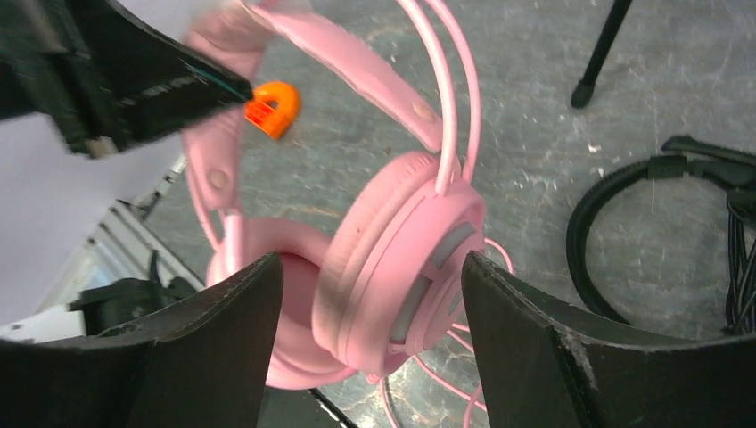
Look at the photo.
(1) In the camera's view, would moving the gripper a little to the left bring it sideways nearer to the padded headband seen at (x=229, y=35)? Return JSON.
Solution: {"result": "yes"}
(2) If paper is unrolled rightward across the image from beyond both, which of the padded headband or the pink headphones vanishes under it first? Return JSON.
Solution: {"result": "the padded headband"}
